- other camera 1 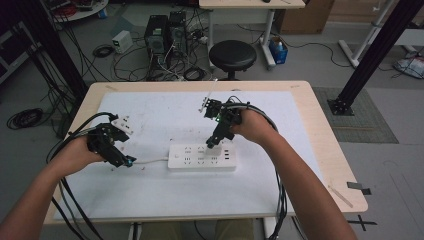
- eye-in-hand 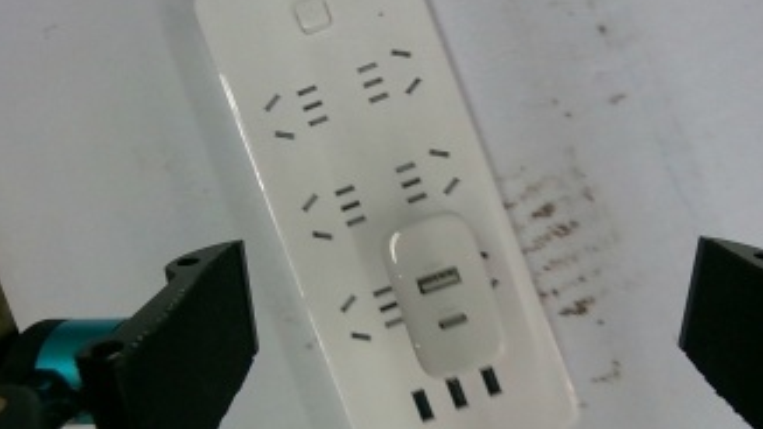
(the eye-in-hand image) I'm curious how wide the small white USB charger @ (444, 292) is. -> 36mm
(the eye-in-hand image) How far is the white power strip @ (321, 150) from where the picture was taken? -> 198mm
